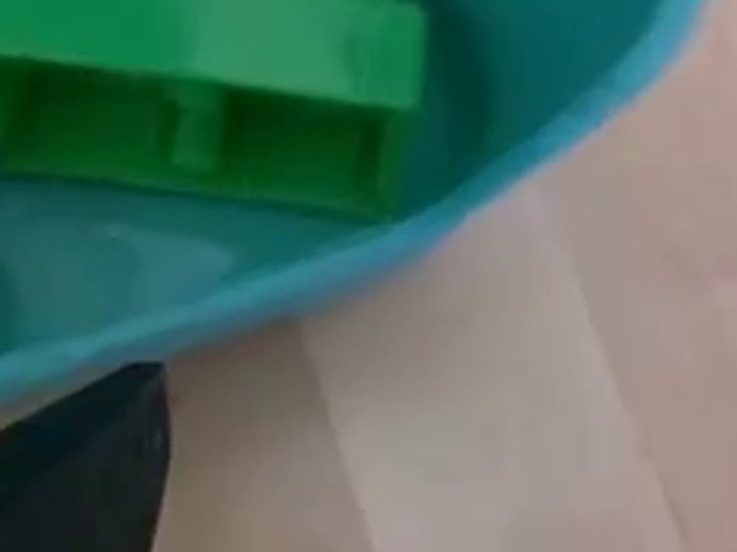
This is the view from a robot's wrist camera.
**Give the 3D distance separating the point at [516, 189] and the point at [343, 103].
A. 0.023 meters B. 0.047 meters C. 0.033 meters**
B.

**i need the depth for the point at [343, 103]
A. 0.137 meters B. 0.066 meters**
A.

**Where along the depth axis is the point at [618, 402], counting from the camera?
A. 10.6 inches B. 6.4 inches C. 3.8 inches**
B.

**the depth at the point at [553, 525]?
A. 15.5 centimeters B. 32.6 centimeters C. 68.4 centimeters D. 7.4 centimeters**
A.

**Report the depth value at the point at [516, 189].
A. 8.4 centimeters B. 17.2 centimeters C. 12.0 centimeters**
B.

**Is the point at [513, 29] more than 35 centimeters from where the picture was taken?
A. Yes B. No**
B.

